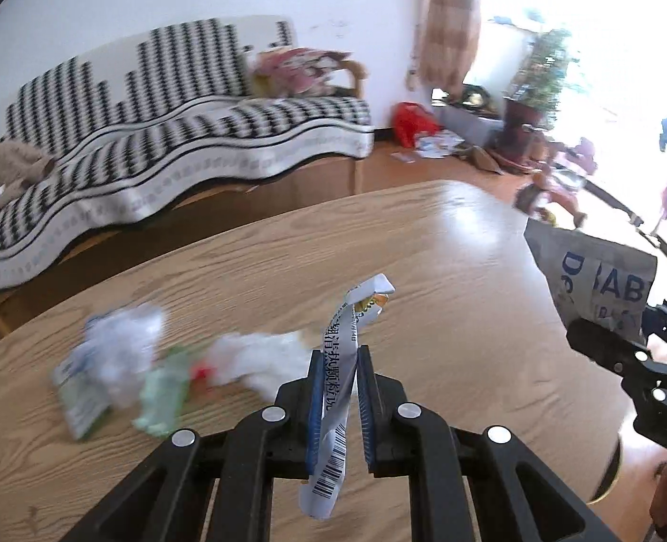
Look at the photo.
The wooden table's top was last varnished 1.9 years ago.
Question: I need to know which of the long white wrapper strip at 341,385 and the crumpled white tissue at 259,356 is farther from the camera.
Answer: The crumpled white tissue

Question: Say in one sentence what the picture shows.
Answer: A black gripper holds a crumpled wrapper over a wooden table with other wrappers on it, in a room with a sofa covered by a black and white throw.

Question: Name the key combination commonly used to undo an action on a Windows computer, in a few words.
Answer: Ctrl and Z

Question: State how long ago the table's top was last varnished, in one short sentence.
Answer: It was last varnished 1.9 years ago.

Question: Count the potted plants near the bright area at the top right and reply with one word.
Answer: One

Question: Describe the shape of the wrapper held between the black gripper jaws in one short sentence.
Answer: It is long, narrow and slightly twisted.

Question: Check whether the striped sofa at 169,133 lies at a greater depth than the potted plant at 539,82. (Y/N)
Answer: N

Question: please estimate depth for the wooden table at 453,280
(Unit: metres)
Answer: About 0.347 m

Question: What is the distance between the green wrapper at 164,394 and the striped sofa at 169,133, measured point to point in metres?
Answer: About 0.809 m

